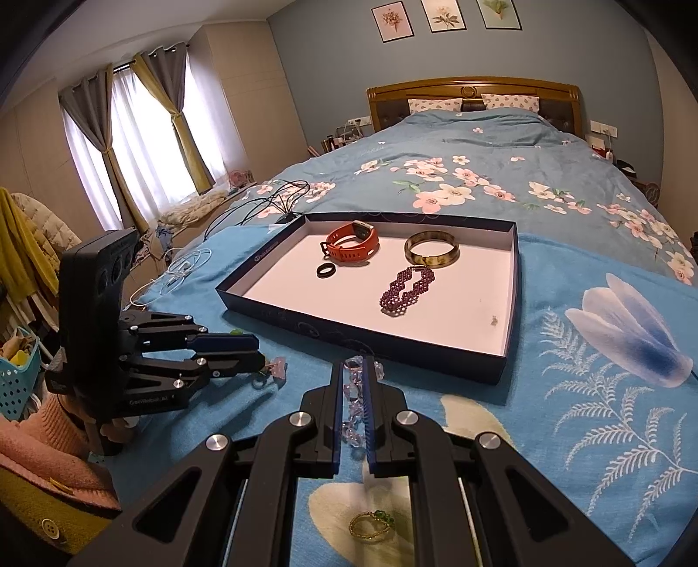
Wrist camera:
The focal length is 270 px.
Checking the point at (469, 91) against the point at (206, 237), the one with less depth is the point at (206, 237).
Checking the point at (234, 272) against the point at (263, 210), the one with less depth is the point at (234, 272).
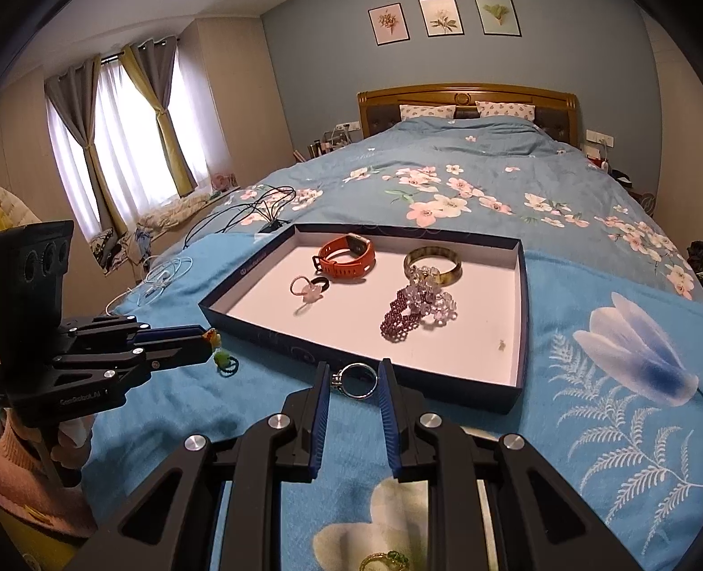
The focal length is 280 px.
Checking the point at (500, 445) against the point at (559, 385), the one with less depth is the point at (500, 445).
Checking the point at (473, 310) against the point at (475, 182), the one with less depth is the point at (473, 310).
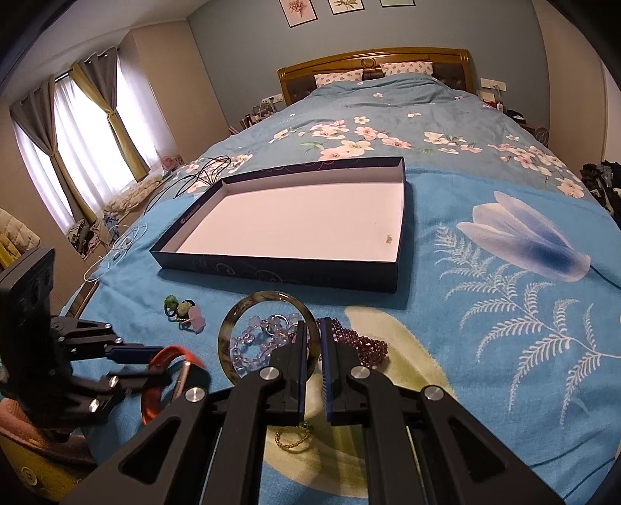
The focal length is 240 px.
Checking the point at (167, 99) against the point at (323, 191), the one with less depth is the point at (323, 191).
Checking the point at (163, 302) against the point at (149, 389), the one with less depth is the point at (149, 389).
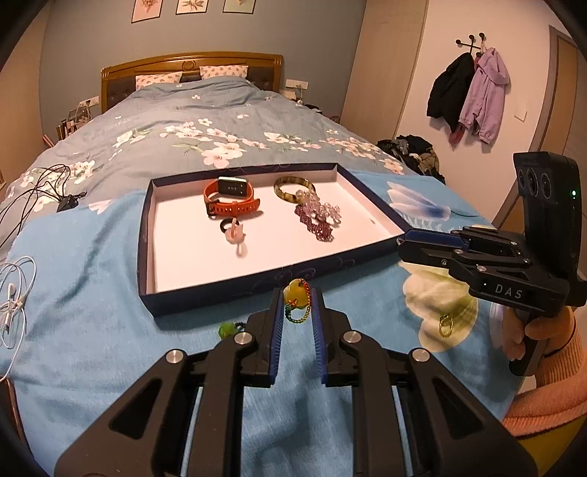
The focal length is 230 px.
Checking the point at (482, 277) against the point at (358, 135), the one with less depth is the point at (482, 277).
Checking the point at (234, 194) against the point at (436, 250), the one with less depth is the point at (436, 250).
